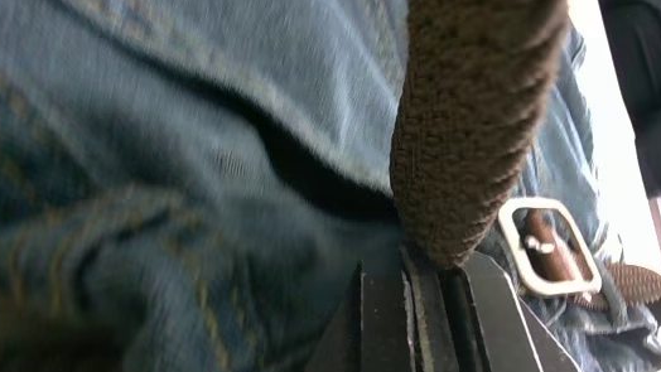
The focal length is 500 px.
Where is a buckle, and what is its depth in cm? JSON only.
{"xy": [554, 271], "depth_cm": 16.1}
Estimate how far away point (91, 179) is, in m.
0.073
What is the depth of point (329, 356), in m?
0.064
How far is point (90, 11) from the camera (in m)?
0.076
